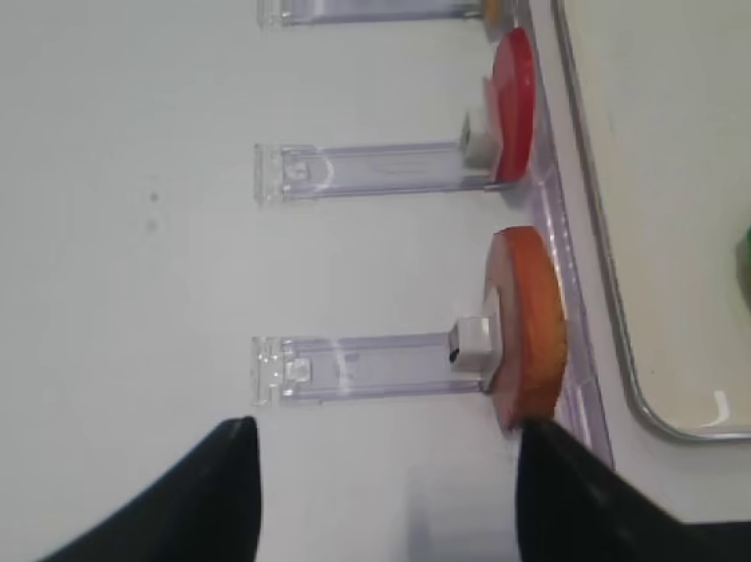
the white tray @ (692, 90) L/R: right
the white tray @ (692, 90) camera range (inches): 17.1
